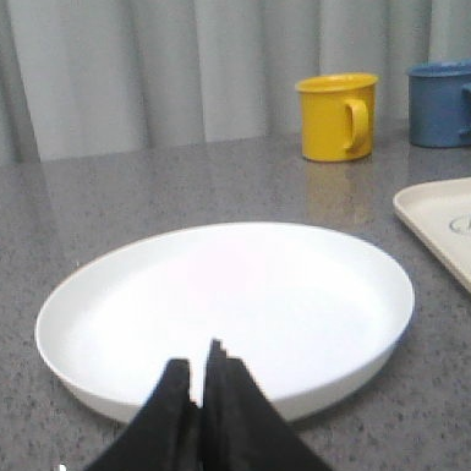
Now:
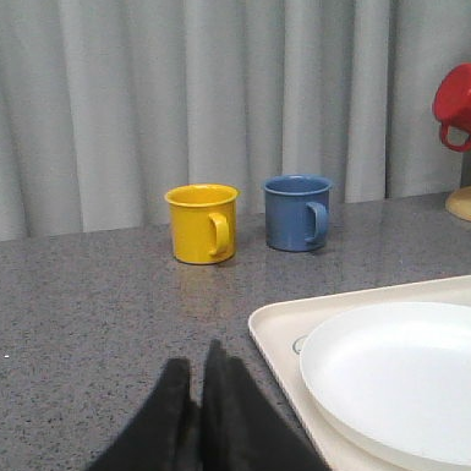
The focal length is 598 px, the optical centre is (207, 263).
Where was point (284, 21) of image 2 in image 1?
out of view
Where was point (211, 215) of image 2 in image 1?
[347, 101]
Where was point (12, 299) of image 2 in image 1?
[134, 194]
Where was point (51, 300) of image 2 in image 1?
[173, 194]
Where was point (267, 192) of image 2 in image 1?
[413, 78]
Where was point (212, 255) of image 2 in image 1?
[346, 149]
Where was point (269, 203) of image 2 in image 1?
[415, 92]
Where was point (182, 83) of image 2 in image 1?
out of view
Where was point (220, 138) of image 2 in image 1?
[356, 33]
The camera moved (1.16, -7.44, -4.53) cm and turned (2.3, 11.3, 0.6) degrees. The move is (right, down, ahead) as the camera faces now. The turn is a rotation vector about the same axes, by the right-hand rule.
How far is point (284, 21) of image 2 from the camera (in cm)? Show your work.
In image 1: out of view, so can't triangulate
Depth by eye ≈ 72.0 cm
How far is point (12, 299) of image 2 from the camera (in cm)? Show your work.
In image 1: (134, 194)
Lens distortion: small
Corrected for the turn = (134, 194) rotated by (-2.3, -11.3, -0.6) degrees = (10, 217)
Parallax in y = 217 - 299 = -82 px
Pixels from centre = 217 - 263 = -46 px
Depth = (focal length × move down - pixels from centre × move ahead) / parallax = (598 × (-7.44) - (-46) × (-4.53)) / (-82) = (-4449.12 - 208.38) / (-82) = -4657.5 / (-82) = 56.8 cm
